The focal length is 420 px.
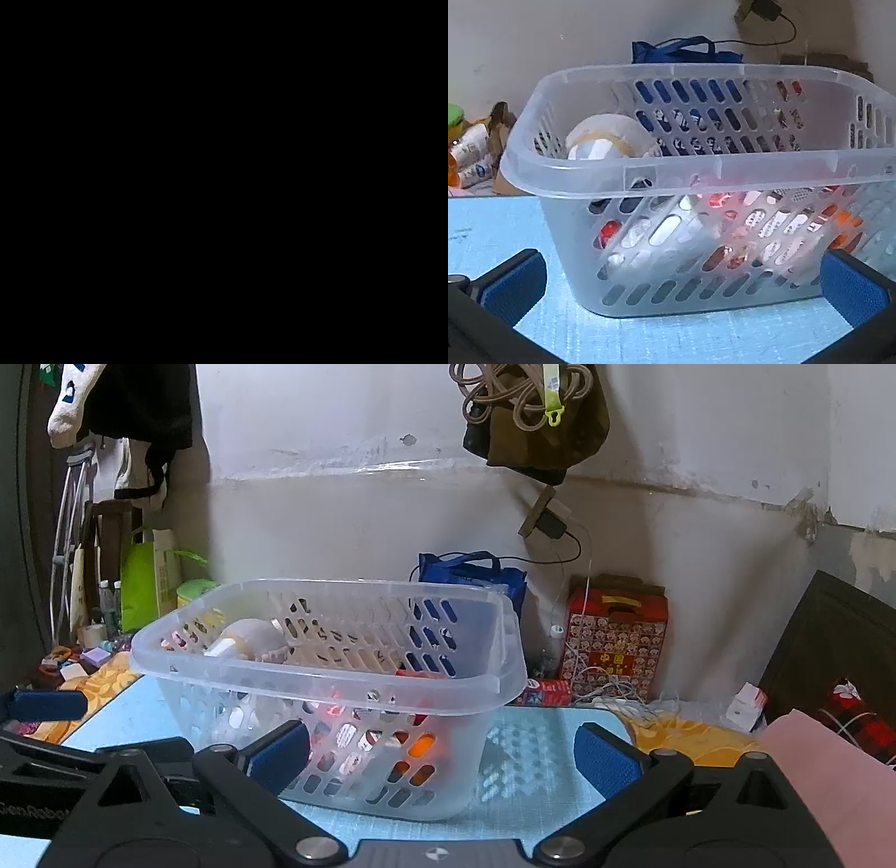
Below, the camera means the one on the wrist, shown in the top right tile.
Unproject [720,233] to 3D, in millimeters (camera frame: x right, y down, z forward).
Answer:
(28, 30, 242)

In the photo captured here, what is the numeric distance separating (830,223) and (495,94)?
0.963m

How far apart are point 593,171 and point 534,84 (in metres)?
0.887

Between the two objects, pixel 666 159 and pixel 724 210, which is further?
pixel 724 210

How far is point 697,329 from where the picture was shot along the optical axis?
10.76 inches

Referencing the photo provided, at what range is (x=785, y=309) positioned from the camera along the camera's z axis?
287 mm

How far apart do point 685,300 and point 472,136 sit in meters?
0.877

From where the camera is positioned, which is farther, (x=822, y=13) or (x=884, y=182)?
(x=822, y=13)

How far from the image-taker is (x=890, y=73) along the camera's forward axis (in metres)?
1.042

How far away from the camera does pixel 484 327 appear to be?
0.076 meters

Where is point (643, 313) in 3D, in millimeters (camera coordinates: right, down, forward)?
(-19, 89, 278)

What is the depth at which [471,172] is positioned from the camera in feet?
3.194

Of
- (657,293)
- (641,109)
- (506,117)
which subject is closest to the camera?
(657,293)

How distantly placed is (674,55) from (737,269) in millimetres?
752

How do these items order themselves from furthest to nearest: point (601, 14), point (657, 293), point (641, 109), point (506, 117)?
point (506, 117) > point (601, 14) > point (641, 109) > point (657, 293)

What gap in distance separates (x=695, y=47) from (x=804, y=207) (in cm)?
80.7

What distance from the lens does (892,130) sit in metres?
0.304

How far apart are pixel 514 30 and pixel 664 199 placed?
886mm

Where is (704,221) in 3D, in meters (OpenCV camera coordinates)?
(0.018, 0.022, 0.234)

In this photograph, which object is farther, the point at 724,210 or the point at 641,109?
the point at 641,109

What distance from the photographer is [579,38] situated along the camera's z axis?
0.955 m

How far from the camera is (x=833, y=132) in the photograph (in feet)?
1.264

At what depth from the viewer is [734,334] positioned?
0.885 feet
